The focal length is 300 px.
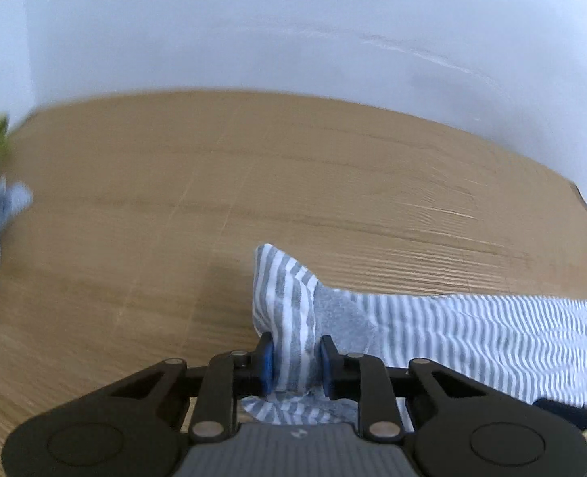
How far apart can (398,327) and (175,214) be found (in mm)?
247

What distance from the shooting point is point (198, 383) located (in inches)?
3.27

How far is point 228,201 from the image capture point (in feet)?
1.061

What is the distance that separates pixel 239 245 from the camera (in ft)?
0.924

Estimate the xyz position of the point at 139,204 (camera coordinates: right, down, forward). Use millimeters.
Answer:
(-177, -42, 316)

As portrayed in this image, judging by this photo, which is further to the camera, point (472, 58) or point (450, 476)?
point (472, 58)

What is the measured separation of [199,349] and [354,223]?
19.8 cm

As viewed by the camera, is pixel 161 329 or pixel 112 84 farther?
pixel 112 84

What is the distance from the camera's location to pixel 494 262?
0.968ft

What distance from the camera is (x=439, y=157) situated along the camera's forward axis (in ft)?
1.483

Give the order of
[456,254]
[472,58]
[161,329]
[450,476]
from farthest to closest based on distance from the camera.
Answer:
[472,58]
[456,254]
[161,329]
[450,476]

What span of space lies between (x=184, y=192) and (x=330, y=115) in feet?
0.996

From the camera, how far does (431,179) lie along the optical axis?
0.398 m

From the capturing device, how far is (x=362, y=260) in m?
0.280

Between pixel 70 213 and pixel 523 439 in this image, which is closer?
pixel 523 439

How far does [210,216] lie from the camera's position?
0.306 m

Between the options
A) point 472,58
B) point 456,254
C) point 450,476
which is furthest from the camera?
point 472,58

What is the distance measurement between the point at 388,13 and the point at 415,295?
0.508 m

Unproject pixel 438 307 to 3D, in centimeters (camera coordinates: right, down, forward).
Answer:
(12.6, 5.8, 23.6)

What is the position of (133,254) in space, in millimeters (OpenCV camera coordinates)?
(-156, 13, 265)

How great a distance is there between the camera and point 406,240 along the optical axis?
0.995 feet

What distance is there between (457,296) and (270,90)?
507 millimetres

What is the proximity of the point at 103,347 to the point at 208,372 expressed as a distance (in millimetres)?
179
